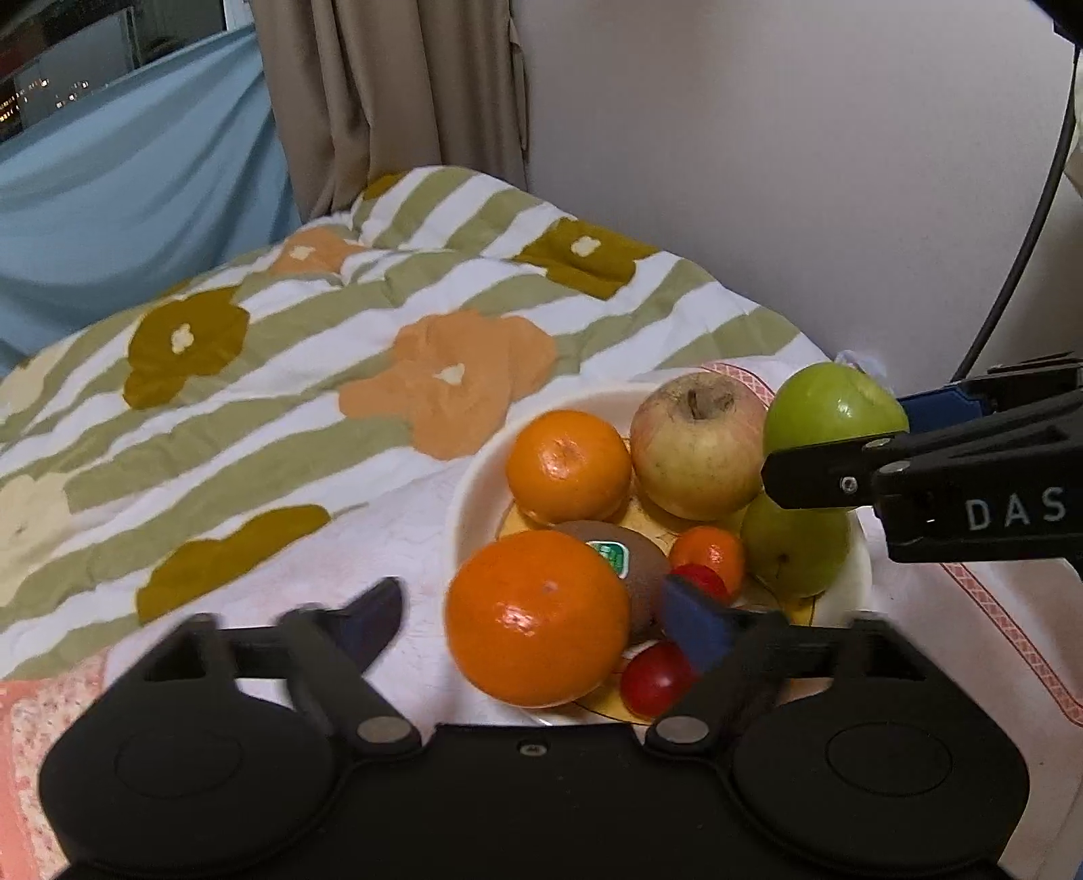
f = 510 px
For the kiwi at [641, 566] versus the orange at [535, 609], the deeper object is the kiwi.
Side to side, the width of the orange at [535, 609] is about 6.0 cm.
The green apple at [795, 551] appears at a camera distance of 19.3 cm.
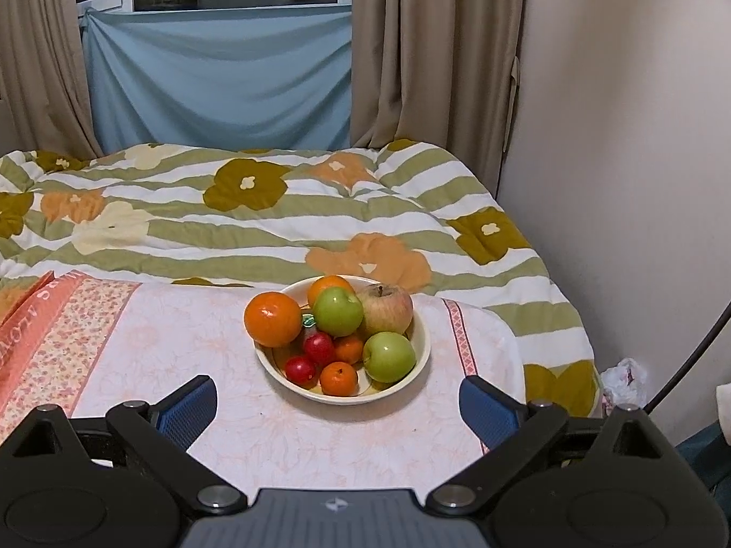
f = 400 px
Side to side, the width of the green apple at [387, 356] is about 5.4 cm.
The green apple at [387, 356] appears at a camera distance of 40.4 cm.
